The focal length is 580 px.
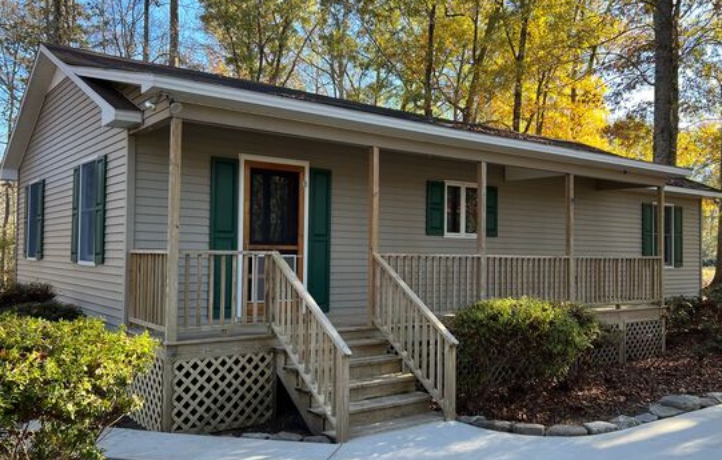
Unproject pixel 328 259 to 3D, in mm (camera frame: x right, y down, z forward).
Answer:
(-445, 411, 8169)

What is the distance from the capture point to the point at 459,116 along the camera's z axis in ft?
76.1

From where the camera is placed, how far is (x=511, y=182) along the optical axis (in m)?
10.2

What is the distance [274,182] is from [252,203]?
1.39 ft

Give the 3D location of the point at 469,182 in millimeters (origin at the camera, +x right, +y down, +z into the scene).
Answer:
(1787, -793, 9602)

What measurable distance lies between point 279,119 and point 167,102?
1.16 m

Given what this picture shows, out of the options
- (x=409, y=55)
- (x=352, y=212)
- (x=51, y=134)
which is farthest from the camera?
(x=409, y=55)

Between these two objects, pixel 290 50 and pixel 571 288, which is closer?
pixel 571 288

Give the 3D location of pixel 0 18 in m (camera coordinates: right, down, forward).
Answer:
(-12.24, -7.21, 20.36)

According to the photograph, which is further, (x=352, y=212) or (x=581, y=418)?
(x=352, y=212)

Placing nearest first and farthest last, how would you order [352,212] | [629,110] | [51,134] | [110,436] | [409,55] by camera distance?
[110,436]
[352,212]
[51,134]
[629,110]
[409,55]

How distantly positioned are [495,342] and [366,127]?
2.84m

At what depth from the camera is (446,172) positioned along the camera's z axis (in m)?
9.38

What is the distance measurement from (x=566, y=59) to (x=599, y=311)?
505 inches

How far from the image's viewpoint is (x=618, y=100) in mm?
17467

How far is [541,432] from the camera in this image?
17.8 ft

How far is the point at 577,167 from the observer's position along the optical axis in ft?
29.8

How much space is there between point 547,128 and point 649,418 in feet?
57.8

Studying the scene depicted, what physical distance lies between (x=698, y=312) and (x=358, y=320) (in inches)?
253

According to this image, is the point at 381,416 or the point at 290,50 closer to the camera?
the point at 381,416

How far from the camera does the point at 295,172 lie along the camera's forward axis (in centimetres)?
794

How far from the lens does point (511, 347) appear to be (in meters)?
6.11

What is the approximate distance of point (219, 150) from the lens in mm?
7355
